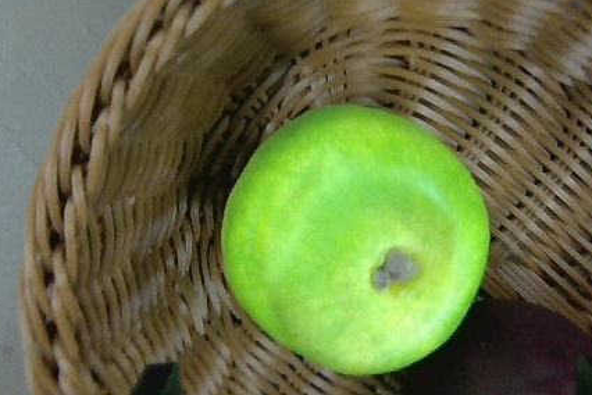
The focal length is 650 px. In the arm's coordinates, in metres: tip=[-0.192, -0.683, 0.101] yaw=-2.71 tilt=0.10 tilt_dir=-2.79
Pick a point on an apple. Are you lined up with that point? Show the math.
Apple: at (356, 231)
Spot straight below the gripper: (359, 330)
Gap right in the image ≈ -0.001 m
Gap up in the image ≈ 0.030 m
Image right, in the arm's axes = (cos(yaw), sin(yaw)) = (cos(-2.71), sin(-2.71)) = (-0.908, -0.418)
Image up, in the arm's axes = (-sin(yaw), cos(yaw)) = (0.418, -0.908)
Move = gap right × image right + gap up × image up = -0.001 × (-0.908, -0.418) + 0.030 × (0.418, -0.908) = (0.013, -0.027) m
Goal = tip + move = (-0.192, -0.683) + (0.013, -0.027) = (-0.179, -0.710) m
Length of the move = √(0.013² + (-0.027)²) = 0.030 m
Lined up (within 0.02 m)? 0.030 ≥ 0.02, so no
